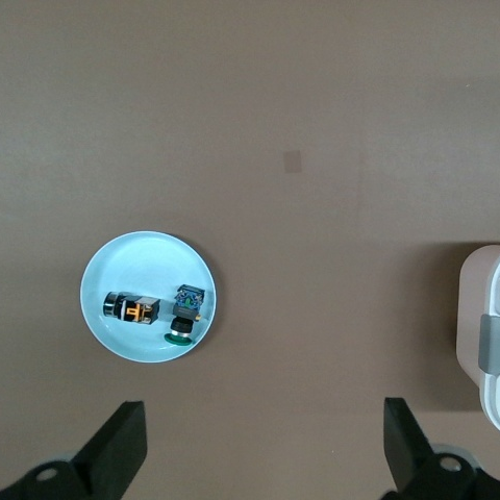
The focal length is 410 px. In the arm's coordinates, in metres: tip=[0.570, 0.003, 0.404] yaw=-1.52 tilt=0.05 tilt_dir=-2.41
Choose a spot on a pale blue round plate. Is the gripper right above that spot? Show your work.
Pale blue round plate: at (145, 263)
Spot straight below the gripper: (277, 263)
Error right in the picture ≈ -0.185 m
Error up in the picture ≈ 0.004 m
Picture right, in the arm's axes = (cos(yaw), sin(yaw)) = (cos(-1.52), sin(-1.52)) = (0.051, -0.999)
Picture up, in the arm's axes = (-sin(yaw), cos(yaw)) = (0.999, 0.051)
Move = error right × picture right + error up × picture up = -0.185 × (0.051, -0.999) + 0.004 × (0.999, 0.051) = (-0.005, 0.185) m
Target = tip + move = (0.570, 0.003) + (-0.005, 0.185) = (0.565, 0.188) m
Distance to move = √((-0.005)² + 0.185²) = 0.185 m
Lined up (within 0.02 m)? 0.185 ≥ 0.02, so no
